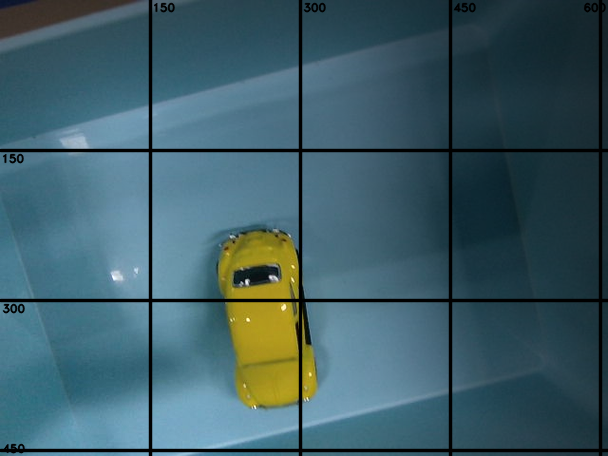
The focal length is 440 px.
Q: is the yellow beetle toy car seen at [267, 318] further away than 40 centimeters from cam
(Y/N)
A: N
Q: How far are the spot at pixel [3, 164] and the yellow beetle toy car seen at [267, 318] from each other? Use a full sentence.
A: The estimated distance from the yellow beetle toy car seen at [267, 318] to the spot at pixel [3, 164] is 18.8 centimeters.
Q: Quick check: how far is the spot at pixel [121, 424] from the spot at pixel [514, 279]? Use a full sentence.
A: The segment joining the spot at pixel [121, 424] and the spot at pixel [514, 279] has a length of 26.4 centimeters.
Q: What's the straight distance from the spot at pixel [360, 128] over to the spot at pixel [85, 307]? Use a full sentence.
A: distance from the spot at pixel [360, 128] to the spot at pixel [85, 307] is roughly 20.2 centimeters
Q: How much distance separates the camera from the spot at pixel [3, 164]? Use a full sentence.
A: The distance from the camera to the spot at pixel [3, 164] is 26.5 centimeters.
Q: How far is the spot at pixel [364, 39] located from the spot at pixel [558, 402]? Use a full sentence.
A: distance from the spot at pixel [364, 39] to the spot at pixel [558, 402] is roughly 22.9 centimeters
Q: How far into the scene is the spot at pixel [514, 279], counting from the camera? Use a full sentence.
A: The distance between the camera and the spot at pixel [514, 279] comes out to 26.9 centimeters.
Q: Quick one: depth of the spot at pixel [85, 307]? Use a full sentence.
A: From where the picture was taken, the spot at pixel [85, 307] is about 27.3 centimeters away.
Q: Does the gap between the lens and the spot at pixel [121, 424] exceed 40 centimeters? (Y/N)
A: N
